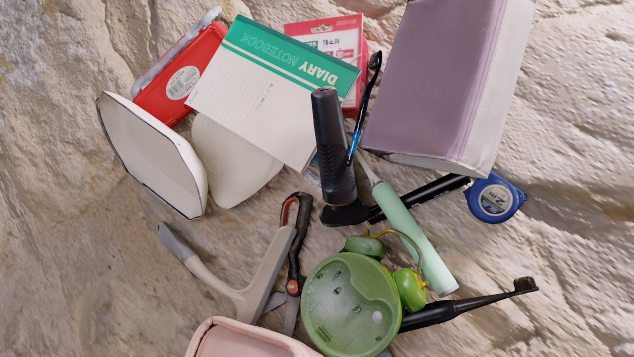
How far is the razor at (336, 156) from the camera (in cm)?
54.3
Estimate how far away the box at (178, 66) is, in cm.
73.6
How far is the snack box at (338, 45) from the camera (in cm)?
60.8
